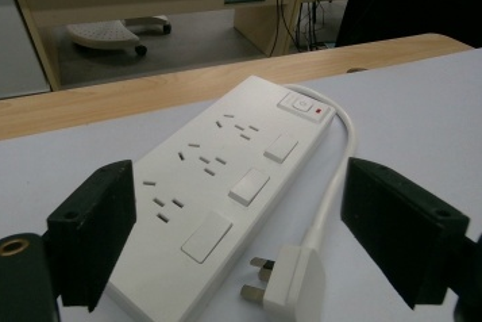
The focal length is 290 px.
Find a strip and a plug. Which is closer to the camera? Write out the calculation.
Strip: pixel (219, 183), depth ≈ 18.4 cm
Plug: pixel (286, 284), depth ≈ 13.1 cm
Compare the depths: 13.1 < 18.4
Closer: plug
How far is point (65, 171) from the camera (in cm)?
21.8
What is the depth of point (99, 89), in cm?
33.1
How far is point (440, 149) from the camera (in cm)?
25.4
